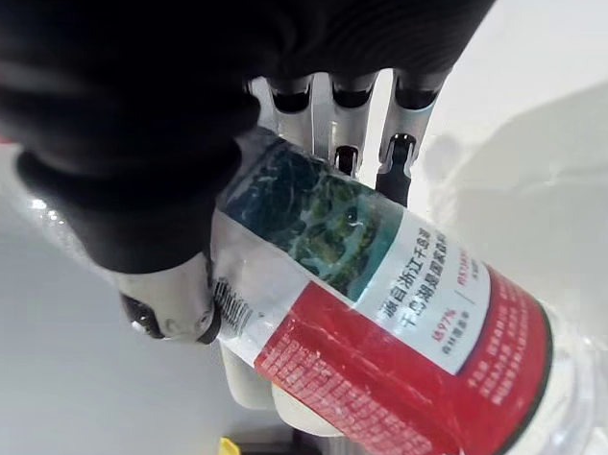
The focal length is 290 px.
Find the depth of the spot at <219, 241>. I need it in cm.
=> Estimated at 8.2 cm.
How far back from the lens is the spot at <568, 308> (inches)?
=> Around 5.5 in.
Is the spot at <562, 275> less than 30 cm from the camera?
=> Yes.
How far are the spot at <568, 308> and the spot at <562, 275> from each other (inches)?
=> That's roughly 0.6 in.
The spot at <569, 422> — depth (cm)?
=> 7.1 cm from the camera.
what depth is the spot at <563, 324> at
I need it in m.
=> Maybe 0.084 m.
